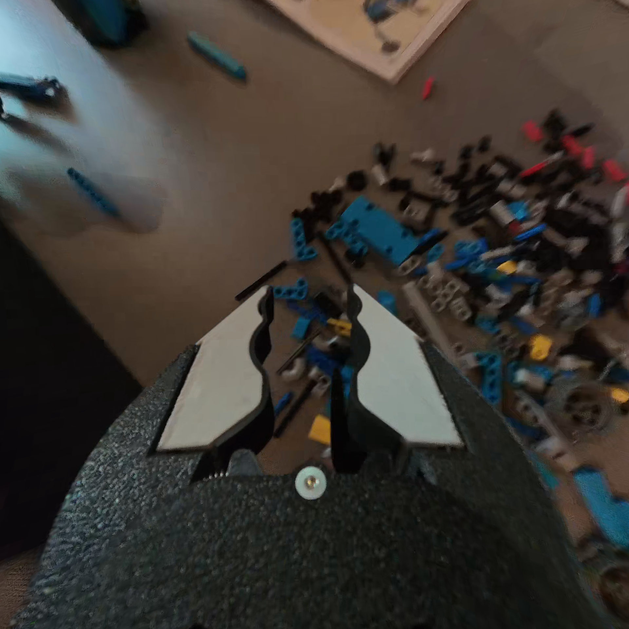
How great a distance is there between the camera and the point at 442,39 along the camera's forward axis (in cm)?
21.4

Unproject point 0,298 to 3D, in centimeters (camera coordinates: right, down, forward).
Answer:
(-23.8, -1.2, 20.0)

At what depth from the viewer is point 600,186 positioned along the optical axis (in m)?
0.182

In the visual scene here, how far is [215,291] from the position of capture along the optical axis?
20.4 centimetres

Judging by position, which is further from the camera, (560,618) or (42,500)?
(42,500)

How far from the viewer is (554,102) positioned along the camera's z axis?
0.643 ft

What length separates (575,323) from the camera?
0.161 meters

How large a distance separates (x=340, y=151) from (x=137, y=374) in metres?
0.234

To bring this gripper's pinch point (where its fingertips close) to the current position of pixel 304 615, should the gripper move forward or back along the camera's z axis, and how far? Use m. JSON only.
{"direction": "back", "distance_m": 0.115}

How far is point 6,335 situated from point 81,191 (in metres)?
0.130

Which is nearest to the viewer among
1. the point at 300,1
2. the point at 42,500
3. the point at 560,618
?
the point at 560,618

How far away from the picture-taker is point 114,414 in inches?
7.07

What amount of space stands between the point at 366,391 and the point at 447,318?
13.3 cm

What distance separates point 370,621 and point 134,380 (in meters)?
0.215

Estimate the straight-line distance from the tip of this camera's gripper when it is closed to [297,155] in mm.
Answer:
129

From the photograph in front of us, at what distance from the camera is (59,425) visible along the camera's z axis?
181 millimetres

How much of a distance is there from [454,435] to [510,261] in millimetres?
163

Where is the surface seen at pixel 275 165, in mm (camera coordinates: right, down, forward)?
(-31, -120, 214)

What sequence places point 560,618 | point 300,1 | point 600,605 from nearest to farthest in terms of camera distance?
point 560,618
point 600,605
point 300,1

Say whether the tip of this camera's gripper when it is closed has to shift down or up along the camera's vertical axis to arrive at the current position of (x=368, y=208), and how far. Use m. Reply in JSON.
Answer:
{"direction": "up", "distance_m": 0.063}

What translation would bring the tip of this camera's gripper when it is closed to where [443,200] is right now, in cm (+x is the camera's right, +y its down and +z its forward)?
(9.4, -6.7, 3.8)

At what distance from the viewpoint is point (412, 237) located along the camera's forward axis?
187 mm

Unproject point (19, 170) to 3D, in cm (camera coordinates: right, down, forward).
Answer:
(-26.9, -13.1, 24.1)

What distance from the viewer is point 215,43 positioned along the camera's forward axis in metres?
0.238

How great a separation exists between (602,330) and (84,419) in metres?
0.348

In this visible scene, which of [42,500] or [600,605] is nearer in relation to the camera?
[600,605]

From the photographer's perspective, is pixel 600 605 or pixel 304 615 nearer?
pixel 304 615
